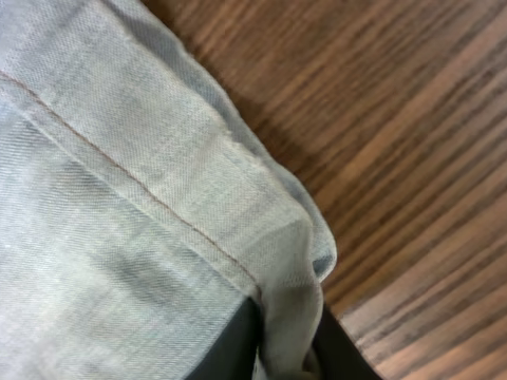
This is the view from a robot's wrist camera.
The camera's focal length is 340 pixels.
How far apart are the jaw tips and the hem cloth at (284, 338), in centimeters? It measures 1.9 cm.
